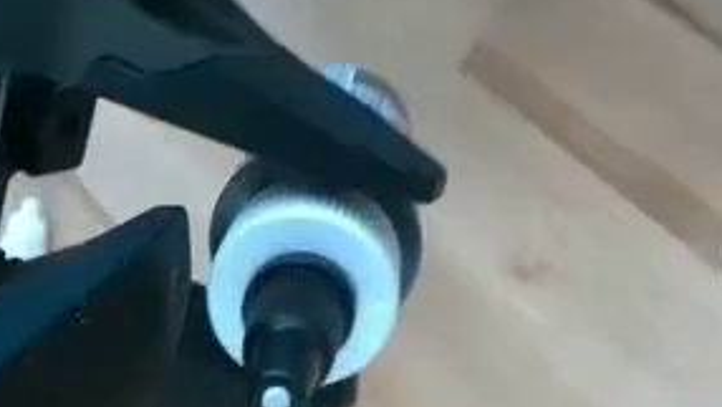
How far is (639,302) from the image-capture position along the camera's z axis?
0.211 meters

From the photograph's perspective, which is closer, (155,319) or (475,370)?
(155,319)

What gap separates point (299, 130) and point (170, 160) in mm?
195

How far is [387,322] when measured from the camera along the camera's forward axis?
118mm

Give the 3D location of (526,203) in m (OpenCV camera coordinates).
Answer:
(0.045, 0.000, 0.224)

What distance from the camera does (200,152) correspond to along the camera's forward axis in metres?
0.291

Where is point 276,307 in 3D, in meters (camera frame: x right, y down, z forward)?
(-0.011, 0.013, 0.109)

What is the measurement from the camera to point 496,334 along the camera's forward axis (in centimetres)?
23.7

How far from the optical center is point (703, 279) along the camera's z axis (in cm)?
20.1

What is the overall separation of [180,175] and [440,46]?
0.115m

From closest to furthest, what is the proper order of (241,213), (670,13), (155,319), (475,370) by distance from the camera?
(155,319)
(241,213)
(670,13)
(475,370)

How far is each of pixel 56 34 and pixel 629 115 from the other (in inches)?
5.53

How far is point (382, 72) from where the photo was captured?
243mm

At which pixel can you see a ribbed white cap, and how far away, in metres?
[319, 246], 0.114 metres

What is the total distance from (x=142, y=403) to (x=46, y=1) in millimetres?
58

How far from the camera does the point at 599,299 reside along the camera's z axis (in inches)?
8.55

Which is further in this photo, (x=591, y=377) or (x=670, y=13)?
(x=591, y=377)

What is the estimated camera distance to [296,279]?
4.39 inches
